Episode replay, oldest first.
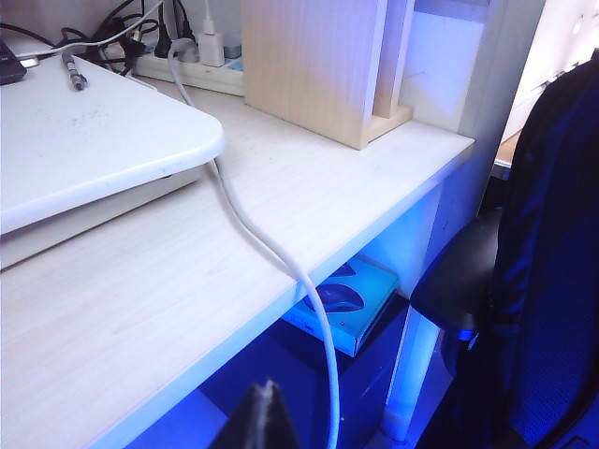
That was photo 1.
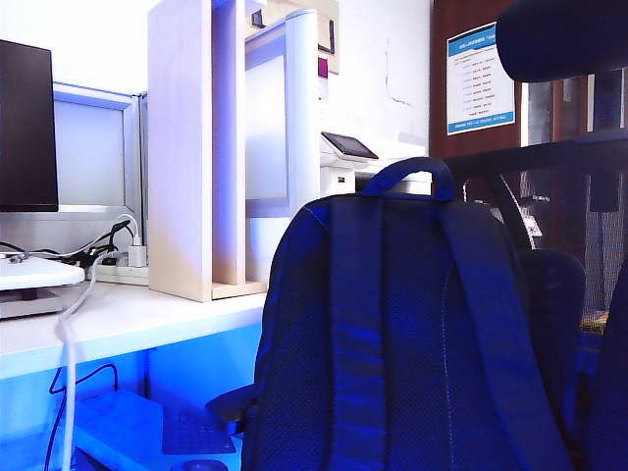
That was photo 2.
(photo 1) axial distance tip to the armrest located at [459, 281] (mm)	301
